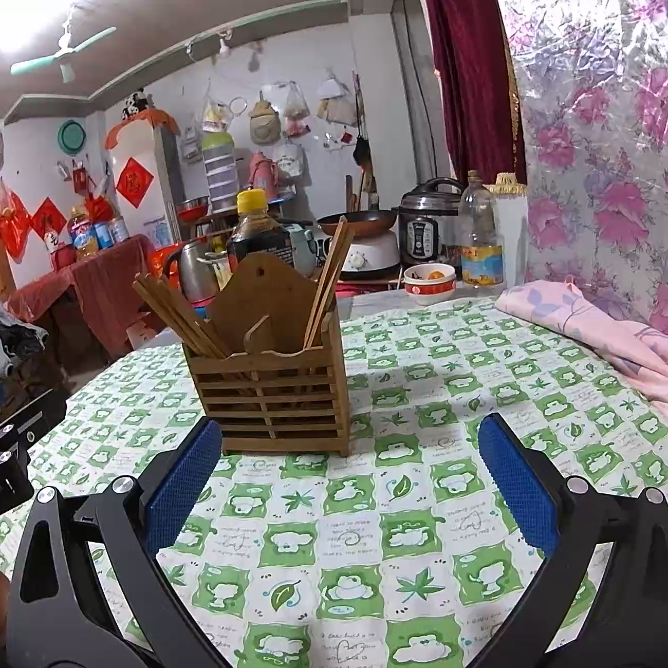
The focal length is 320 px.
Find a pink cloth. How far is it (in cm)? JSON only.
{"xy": [559, 300], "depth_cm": 44.4}
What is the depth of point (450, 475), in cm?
24.5
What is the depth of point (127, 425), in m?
0.364
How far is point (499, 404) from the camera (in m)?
0.323
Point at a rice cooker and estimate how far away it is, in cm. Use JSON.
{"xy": [428, 212], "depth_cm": 85.4}
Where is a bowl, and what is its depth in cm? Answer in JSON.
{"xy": [428, 291], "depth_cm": 65.6}
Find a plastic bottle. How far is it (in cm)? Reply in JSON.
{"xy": [479, 240], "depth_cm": 66.9}
